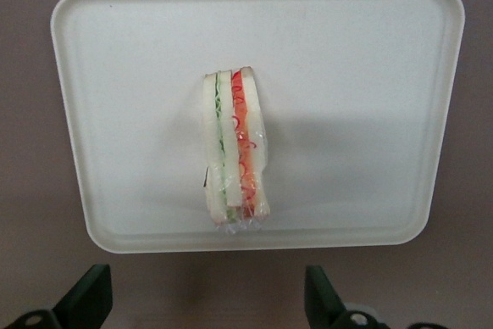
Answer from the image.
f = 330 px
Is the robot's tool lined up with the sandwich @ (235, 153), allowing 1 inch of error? no
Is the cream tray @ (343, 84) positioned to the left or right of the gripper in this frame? right
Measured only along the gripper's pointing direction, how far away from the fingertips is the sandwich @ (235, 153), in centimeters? 13.1 centimeters
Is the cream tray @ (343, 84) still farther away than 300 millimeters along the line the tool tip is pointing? no
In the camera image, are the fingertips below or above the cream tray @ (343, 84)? below
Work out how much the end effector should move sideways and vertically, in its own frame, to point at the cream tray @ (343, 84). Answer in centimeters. right by 12.0 centimeters and up by 10.3 centimeters
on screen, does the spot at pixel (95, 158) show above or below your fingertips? above
